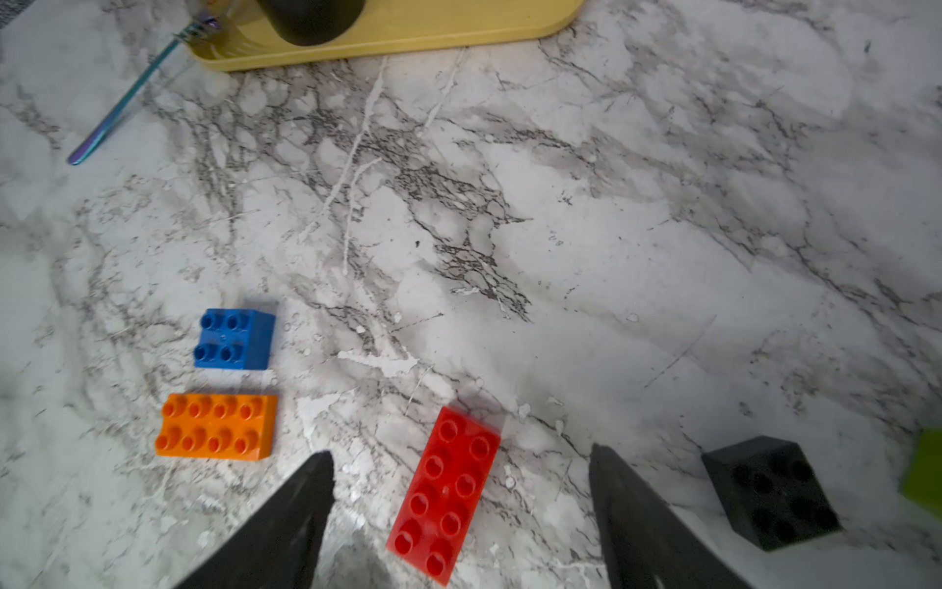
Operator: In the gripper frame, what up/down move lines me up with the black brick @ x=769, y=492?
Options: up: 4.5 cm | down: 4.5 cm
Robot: down: 4.5 cm
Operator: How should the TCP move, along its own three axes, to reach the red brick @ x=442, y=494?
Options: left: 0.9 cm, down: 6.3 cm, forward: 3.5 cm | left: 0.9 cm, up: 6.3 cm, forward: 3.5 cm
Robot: left: 0.9 cm, down: 6.3 cm, forward: 3.5 cm
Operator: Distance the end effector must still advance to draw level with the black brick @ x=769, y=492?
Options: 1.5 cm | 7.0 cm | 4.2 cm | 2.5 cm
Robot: 2.5 cm
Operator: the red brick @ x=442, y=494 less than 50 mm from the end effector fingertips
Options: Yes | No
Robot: No
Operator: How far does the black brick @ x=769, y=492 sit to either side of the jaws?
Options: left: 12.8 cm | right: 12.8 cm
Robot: right: 12.8 cm
